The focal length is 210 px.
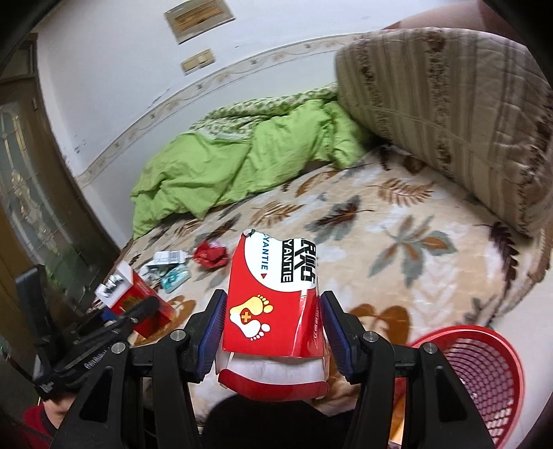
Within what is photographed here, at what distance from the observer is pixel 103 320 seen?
0.18m

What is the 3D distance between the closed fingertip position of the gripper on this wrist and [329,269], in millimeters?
227

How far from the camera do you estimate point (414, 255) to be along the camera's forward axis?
27.7 cm

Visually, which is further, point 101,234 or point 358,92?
point 101,234

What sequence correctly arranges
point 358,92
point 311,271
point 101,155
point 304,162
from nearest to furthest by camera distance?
point 311,271 < point 358,92 < point 304,162 < point 101,155

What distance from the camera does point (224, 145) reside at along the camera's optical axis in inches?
29.52

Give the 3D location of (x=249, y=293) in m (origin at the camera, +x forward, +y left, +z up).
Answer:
(0.104, 0.012, -0.028)

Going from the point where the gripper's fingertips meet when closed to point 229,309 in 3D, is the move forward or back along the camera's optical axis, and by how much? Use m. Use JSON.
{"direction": "back", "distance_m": 0.027}

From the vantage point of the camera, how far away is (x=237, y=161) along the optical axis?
747 mm

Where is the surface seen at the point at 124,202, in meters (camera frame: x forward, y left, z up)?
(1.094, 0.937, 0.226)

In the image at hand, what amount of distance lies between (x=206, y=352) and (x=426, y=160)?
0.63 meters

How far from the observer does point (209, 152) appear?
0.75 m

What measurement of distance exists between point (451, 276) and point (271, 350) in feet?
0.94

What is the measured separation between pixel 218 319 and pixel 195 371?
0.03 meters

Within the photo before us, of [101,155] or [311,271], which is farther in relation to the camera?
[101,155]

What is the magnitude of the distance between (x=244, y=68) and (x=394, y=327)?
1.16 metres

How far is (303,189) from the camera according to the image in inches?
25.15

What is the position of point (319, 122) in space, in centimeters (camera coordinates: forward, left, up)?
(69.0, -17.3, 42.9)

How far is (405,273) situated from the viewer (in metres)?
0.26

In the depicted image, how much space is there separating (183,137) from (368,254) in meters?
0.88

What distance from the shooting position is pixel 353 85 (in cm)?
51.7

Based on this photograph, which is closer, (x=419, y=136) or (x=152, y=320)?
(x=152, y=320)

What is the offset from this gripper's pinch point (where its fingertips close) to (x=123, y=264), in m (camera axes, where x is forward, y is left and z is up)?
(0.057, 0.160, 0.009)

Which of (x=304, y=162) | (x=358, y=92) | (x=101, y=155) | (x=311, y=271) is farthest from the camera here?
(x=101, y=155)

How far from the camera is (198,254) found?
0.47 meters

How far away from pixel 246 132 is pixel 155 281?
62.6 cm

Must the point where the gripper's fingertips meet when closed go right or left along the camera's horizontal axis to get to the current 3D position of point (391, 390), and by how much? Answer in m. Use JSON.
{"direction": "right", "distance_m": 0.035}
